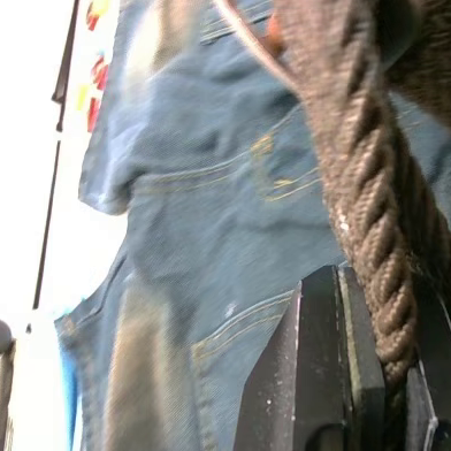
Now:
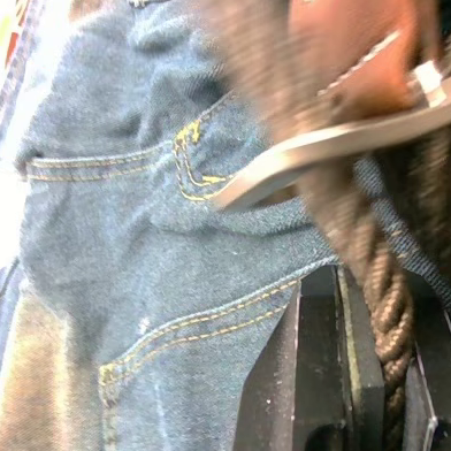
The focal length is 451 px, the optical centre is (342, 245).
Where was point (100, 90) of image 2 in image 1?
[186, 115]
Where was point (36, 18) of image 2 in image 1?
[115, 79]
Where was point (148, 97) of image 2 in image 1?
[227, 116]
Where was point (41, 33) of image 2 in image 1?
[122, 89]
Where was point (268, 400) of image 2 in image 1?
on the gripper
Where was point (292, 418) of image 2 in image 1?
on the gripper
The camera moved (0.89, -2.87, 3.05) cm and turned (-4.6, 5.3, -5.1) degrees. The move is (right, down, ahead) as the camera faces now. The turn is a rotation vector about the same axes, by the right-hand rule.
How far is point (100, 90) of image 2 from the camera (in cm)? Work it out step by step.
Match in image 1: (186, 115)
Lens distortion: small
With the camera's turn undone = (186, 115) rotated by (4.6, -5.3, 5.1) degrees = (147, 53)
Disparity in x = 147 − 100 = 47 px
Pixels from centre = 147 − 342 = -195 px
Depth = (focal length × move right − pixels from centre × move ahead) / disparity = (451 × 0.89 − (-195) × 3.05) / 47 = (401.39 − (-594.75)) / 47 = 996.14 / 47 = 21.2 cm
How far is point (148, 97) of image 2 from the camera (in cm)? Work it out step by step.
Match in image 1: (227, 116)
Lens distortion: small
With the camera's turn undone = (227, 116) rotated by (4.6, -5.3, 5.1) degrees = (192, 59)
Disparity in x = 192 − 148 = 44 px
Pixels from centre = 192 − 342 = -150 px
Depth = (focal length × move right − pixels from centre × move ahead) / disparity = (451 × 0.89 − (-150) × 3.05) / 44 = (401.39 − (-457.5)) / 44 = 858.89 / 44 = 19.5 cm
